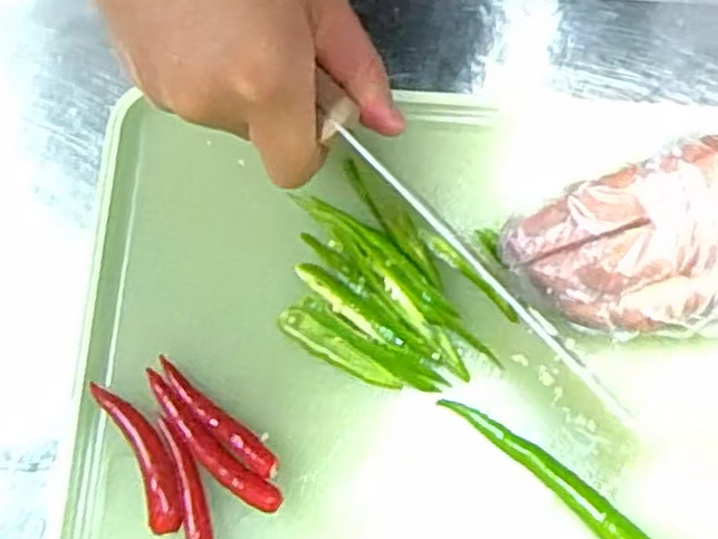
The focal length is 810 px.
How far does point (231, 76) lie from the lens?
0.26m

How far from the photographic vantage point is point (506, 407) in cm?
33.7

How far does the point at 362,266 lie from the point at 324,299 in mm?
22

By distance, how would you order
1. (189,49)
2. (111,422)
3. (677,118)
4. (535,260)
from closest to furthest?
(189,49) < (535,260) < (111,422) < (677,118)

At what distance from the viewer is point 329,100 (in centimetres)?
28.6

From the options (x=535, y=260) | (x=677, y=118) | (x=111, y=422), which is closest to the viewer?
(x=535, y=260)

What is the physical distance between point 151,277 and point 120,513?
0.331 ft

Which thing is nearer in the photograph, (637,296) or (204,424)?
(637,296)

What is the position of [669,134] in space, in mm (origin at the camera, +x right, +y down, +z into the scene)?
(143, -62, 373)

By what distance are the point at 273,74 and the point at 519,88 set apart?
0.522ft

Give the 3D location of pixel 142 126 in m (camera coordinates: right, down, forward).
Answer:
(-0.098, -0.065, 0.368)

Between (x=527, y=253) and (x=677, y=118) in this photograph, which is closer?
(x=527, y=253)

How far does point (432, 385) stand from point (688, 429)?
0.412 ft

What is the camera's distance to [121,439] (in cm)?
34.1

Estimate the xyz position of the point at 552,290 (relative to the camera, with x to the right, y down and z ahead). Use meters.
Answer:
(0.074, 0.008, 0.311)

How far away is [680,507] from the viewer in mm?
363

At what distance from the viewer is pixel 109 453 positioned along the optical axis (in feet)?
1.11

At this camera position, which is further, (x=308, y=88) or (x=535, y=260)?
(x=535, y=260)

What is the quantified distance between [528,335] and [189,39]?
0.18 meters

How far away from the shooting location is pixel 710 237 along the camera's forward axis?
0.28 m

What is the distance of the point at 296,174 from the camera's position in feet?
0.98

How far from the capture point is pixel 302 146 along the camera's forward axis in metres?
0.29

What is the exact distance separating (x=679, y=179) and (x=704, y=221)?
1.7 cm
